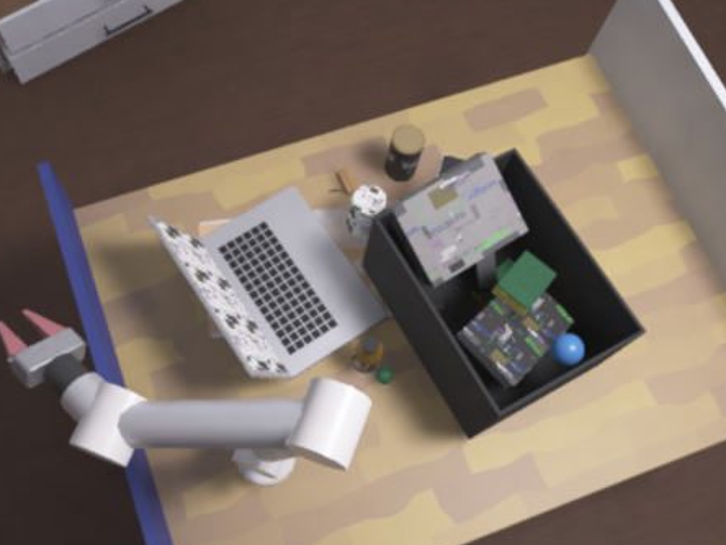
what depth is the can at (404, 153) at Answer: 1.56 meters
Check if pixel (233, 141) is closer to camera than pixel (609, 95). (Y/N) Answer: N
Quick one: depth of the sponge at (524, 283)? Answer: 1.40 meters
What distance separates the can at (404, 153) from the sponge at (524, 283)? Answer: 0.36 meters
